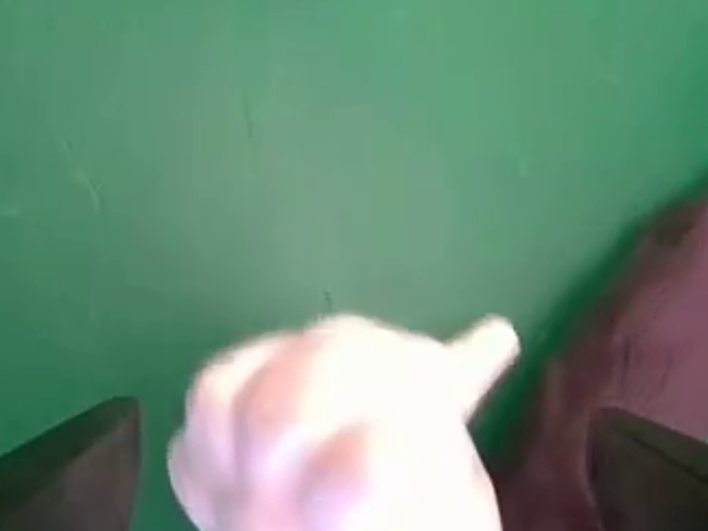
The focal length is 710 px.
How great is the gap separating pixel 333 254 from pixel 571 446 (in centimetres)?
6.2

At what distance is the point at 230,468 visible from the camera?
3.99 inches

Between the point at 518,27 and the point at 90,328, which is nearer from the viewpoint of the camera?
the point at 90,328

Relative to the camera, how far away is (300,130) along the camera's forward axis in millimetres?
158

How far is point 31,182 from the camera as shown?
146 millimetres

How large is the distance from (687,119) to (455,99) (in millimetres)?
57

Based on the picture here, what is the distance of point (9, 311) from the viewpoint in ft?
0.47

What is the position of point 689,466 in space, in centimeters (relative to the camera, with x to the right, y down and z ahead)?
(4.0, 2.4, 8.7)

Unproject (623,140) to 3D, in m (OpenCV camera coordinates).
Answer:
(0.062, -0.029, 0.172)

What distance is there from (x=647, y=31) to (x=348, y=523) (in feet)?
0.47

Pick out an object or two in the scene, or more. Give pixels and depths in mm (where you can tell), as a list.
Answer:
- garlic bulb (344, 484): 93 mm
- long eggplant (632, 403)

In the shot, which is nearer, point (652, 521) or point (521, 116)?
point (652, 521)

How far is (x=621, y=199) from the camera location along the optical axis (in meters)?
0.17

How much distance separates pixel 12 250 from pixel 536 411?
0.11 metres

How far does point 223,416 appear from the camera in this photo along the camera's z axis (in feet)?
0.34

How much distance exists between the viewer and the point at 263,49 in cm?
15.9

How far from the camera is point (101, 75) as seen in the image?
0.15 meters

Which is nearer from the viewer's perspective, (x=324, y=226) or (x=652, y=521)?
(x=652, y=521)
